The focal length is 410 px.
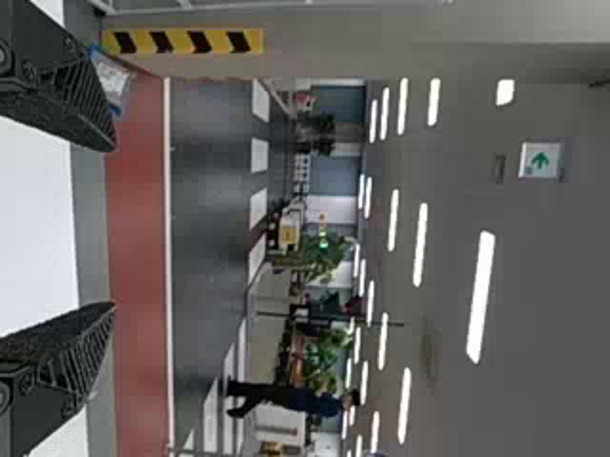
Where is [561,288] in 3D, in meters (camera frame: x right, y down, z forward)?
(1.668, 0.393, 2.851)

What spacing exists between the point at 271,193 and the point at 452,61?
772.1cm

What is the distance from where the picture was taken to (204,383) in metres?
4.44

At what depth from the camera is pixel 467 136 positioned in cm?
476.2

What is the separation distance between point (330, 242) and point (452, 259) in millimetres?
4907

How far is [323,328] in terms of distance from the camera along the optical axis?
14754 millimetres

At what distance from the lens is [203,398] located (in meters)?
4.35

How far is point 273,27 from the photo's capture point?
188.2cm

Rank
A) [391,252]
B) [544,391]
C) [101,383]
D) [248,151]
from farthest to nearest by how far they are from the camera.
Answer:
[391,252]
[248,151]
[544,391]
[101,383]

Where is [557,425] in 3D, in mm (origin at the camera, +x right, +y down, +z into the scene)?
(1618, 1274, 2806)

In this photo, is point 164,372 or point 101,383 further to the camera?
point 164,372

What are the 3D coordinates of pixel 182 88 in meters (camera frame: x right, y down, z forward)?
(-0.986, -1.121, 3.212)

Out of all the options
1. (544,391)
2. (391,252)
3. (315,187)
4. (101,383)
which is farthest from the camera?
(315,187)

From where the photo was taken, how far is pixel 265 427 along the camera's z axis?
7331 mm

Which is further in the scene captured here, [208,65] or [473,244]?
[473,244]

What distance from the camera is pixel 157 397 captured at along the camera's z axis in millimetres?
3009

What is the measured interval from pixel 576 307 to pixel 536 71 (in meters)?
1.44

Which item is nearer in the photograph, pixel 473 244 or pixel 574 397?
pixel 574 397

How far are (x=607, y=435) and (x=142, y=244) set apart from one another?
2874 millimetres

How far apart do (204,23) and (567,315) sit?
275.8 cm

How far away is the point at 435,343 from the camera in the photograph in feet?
18.24

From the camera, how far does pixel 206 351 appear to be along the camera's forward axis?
4441 millimetres

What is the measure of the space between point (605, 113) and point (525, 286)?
4.535 ft
